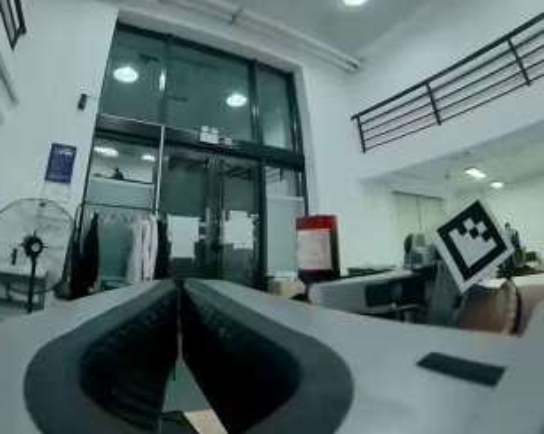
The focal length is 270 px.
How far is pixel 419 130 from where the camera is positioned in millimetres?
4845

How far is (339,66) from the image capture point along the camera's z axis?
18.549 feet

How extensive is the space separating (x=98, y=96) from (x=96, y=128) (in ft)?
1.468

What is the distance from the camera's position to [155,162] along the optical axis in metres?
3.417

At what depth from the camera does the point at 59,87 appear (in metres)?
2.301

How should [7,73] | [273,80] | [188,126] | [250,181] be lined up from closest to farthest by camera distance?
1. [7,73]
2. [188,126]
3. [250,181]
4. [273,80]

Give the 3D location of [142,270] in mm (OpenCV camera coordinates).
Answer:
(-1324, 621, 2664)

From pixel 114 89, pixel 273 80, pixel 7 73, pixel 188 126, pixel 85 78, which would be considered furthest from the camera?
pixel 273 80

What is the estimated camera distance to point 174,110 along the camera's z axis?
3.706 m

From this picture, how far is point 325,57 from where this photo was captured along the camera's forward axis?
525.9cm

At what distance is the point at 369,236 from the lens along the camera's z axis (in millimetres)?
5800

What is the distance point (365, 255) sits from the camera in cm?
566.0

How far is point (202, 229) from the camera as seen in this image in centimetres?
387.1

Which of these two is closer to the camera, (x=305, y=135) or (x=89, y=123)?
(x=89, y=123)

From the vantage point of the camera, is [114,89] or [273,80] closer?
[114,89]

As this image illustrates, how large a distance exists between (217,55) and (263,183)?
99.31 inches

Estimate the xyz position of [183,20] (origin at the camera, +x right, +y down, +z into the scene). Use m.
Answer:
(-1.273, -3.233, 3.480)

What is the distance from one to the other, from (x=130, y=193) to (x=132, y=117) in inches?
44.94

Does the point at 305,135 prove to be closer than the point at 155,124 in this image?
No

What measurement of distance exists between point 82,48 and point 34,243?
275.6 cm

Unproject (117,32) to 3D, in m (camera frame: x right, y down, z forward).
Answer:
(-2.318, -2.944, 3.107)

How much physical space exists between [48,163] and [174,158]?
177.8 cm

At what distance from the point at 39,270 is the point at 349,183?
17.299 feet
